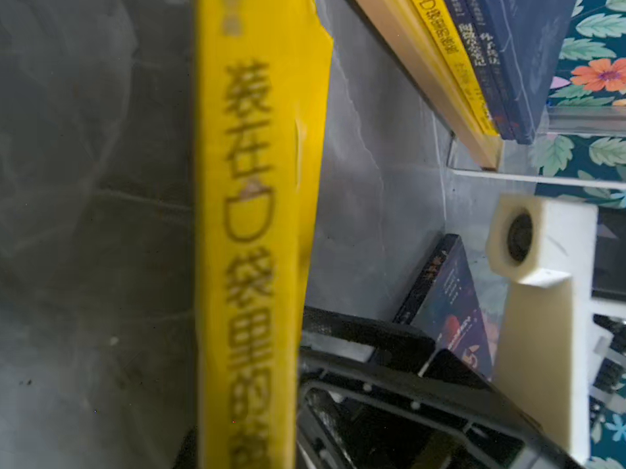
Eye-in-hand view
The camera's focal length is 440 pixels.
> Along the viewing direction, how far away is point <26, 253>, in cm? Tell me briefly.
Point <26, 253> has a depth from the camera of 11.0 centimeters.
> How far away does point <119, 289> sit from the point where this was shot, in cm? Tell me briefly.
Measured from the camera, point <119, 289> is 13.7 centimeters away.
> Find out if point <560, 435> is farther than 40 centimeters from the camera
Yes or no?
no
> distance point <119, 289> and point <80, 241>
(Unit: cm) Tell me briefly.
As the crow flies, point <119, 289> to point <80, 241> is 2.2 centimeters.
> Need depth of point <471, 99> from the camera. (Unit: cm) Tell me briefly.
Measured from the camera, point <471, 99> is 27.5 centimeters away.
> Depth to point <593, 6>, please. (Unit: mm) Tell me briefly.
The range from the camera to point <593, 6> is 568 millimeters.
